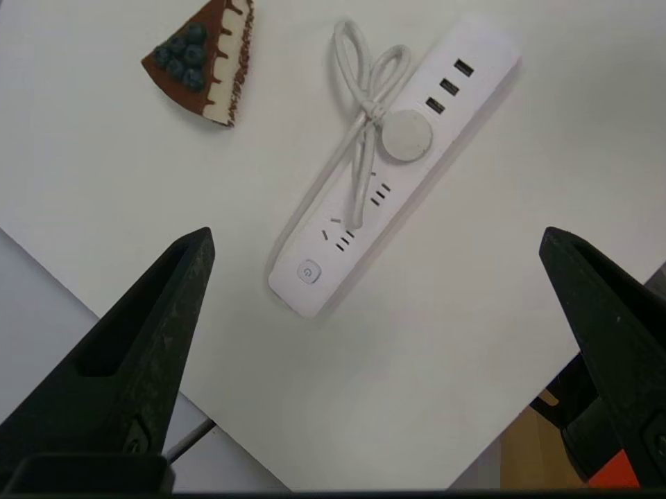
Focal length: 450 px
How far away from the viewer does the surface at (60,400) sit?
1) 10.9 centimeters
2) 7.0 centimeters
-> 2
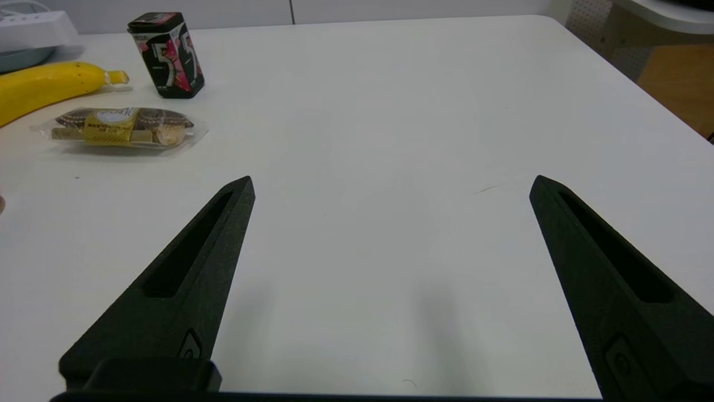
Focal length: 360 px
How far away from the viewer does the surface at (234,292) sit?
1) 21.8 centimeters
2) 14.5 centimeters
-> 1
